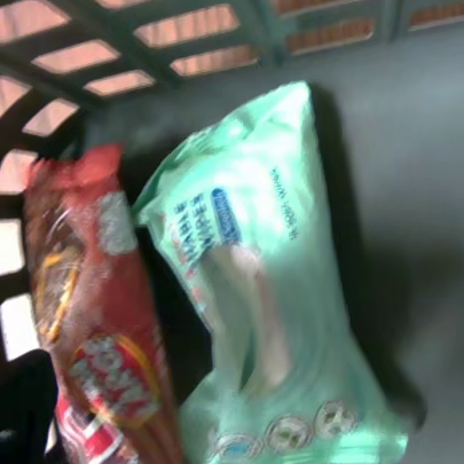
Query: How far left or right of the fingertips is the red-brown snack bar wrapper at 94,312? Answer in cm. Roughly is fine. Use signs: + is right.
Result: -5
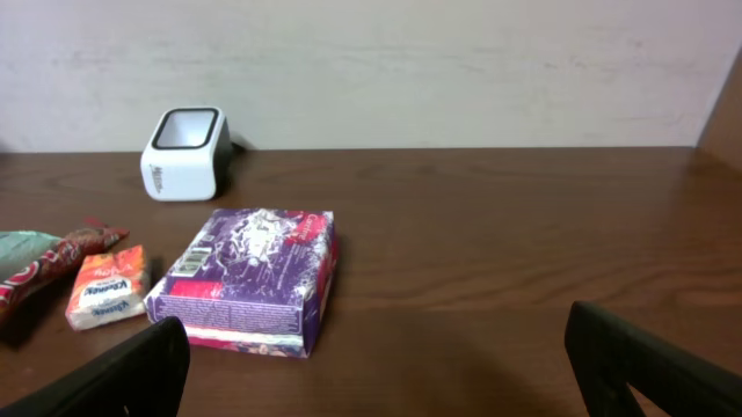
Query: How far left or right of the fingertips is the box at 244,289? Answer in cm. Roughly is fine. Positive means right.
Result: -9
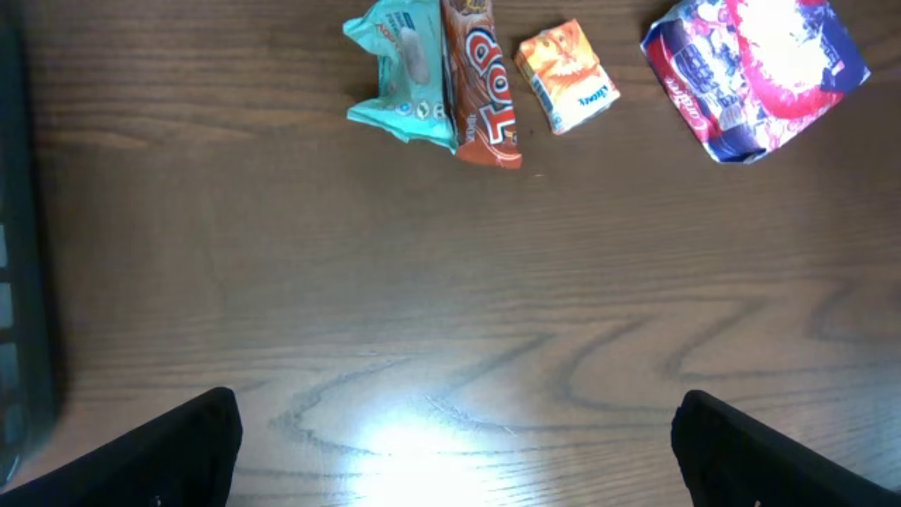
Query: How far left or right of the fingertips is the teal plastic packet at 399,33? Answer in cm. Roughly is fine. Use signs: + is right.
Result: -4
